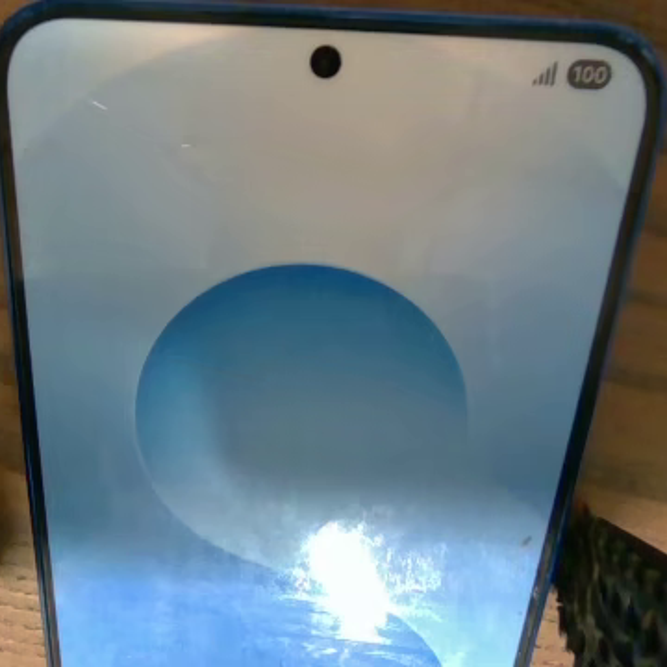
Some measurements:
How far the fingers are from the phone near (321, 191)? Roughly 5.7 cm.
